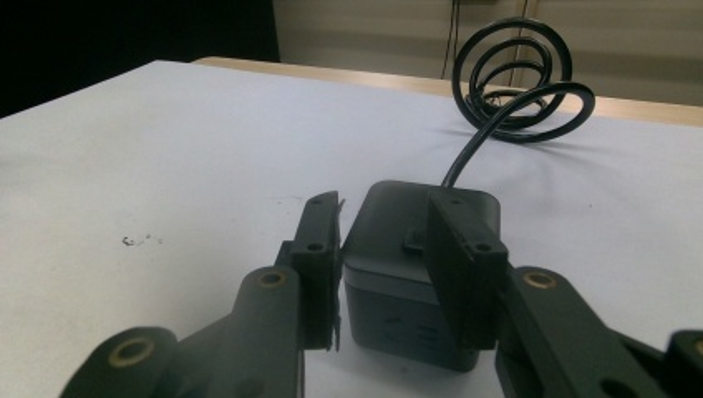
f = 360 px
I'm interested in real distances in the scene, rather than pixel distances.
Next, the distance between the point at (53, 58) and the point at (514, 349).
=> Roughly 99.5 cm
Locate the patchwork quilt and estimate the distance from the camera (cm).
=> I don't see the patchwork quilt anywhere in the frame.
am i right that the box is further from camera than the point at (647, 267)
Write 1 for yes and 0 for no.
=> 0
